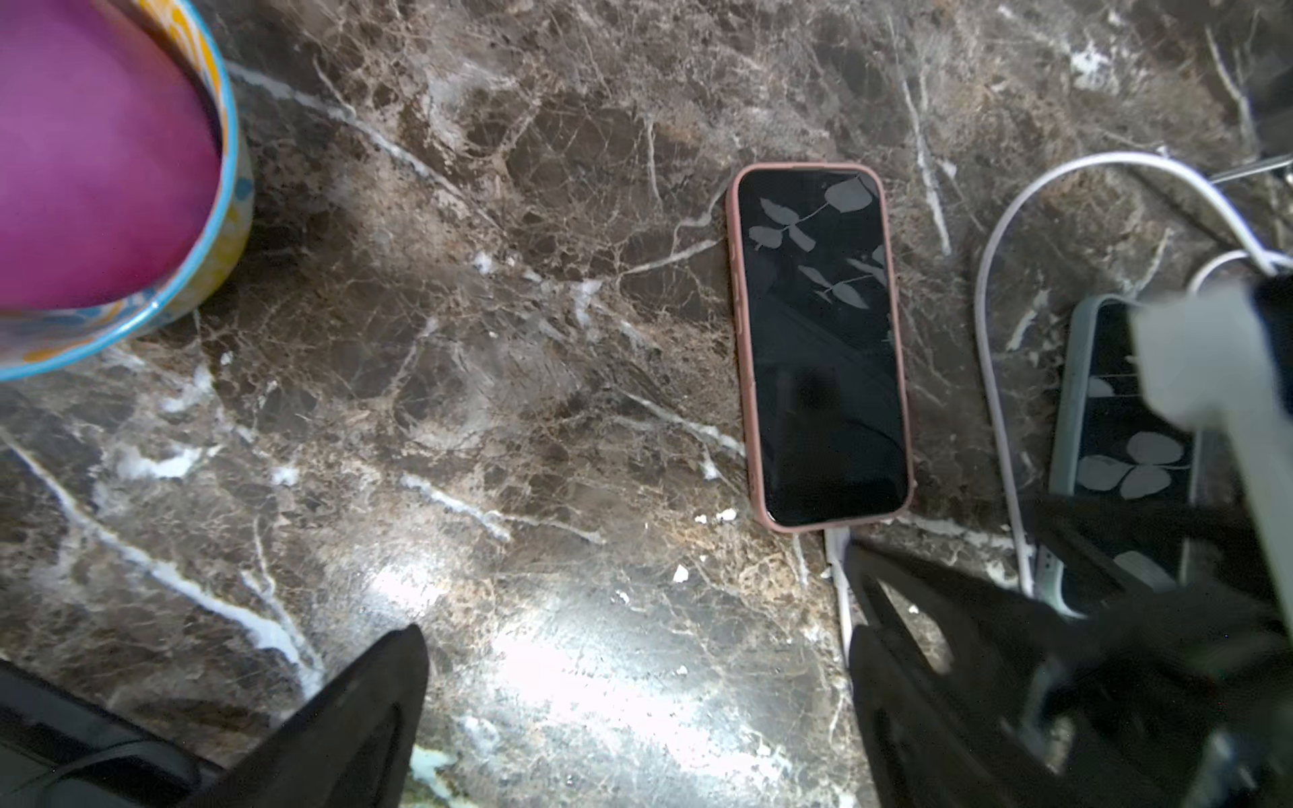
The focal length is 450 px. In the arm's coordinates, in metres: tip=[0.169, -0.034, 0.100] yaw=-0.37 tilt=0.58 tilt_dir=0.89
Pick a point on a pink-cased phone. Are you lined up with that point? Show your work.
Pink-cased phone: pixel (761, 166)
Where the gripper would land: (592, 543)
Gap right in the image ≈ 0.072 m
Gap up in the image ≈ 0.149 m
Image right, in the arm's axes = (cos(yaw), sin(yaw)) = (cos(-0.37), sin(-0.37)) = (0.932, -0.362)
Image up, in the arm's axes = (-sin(yaw), cos(yaw)) = (0.362, 0.932)
Move = gap right × image right + gap up × image up = 0.072 × (0.932, -0.362) + 0.149 × (0.362, 0.932) = (0.121, 0.113) m
Goal = tip + move = (0.169, -0.034) + (0.121, 0.113) = (0.290, 0.079) m
Distance to move = √(0.121² + 0.113²) = 0.166 m
Lined up (within 0.02 m)? 0.166 ≥ 0.02, so no
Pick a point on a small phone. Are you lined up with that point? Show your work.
Small phone: pixel (815, 290)
Where the gripper would land: (592, 543)
Gap right in the image ≈ 0.095 m
Gap up in the image ≈ 0.099 m
Image right, in the arm's axes = (cos(yaw), sin(yaw)) = (cos(-0.37), sin(-0.37)) = (0.932, -0.362)
Image up, in the arm's axes = (-sin(yaw), cos(yaw)) = (0.362, 0.932)
Move = gap right × image right + gap up × image up = 0.095 × (0.932, -0.362) + 0.099 × (0.362, 0.932) = (0.124, 0.058) m
Goal = tip + move = (0.169, -0.034) + (0.124, 0.058) = (0.293, 0.024) m
Distance to move = √(0.124² + 0.058²) = 0.137 m
Lined up (within 0.02 m)? 0.137 ≥ 0.02, so no
